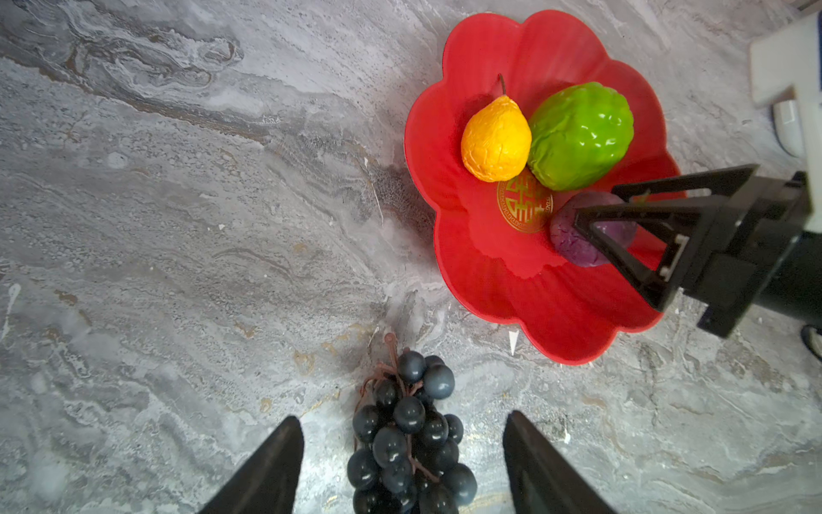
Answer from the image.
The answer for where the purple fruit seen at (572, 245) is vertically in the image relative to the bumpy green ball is down.
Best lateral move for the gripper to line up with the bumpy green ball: right.
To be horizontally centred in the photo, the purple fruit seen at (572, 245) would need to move left.
